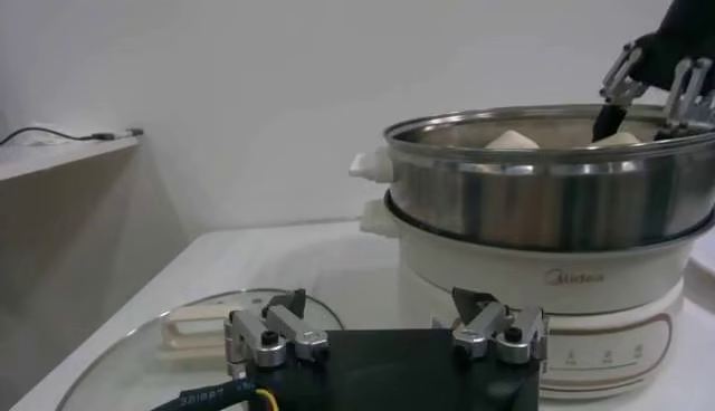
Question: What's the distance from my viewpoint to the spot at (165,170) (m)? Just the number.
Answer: 0.766

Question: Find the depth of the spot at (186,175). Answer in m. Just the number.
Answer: 0.768

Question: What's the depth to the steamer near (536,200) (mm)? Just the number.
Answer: 262

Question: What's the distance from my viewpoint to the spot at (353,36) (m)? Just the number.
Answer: 0.660

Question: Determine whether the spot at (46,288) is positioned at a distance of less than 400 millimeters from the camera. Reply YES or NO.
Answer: NO

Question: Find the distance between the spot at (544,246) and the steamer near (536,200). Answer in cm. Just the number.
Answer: 3.5

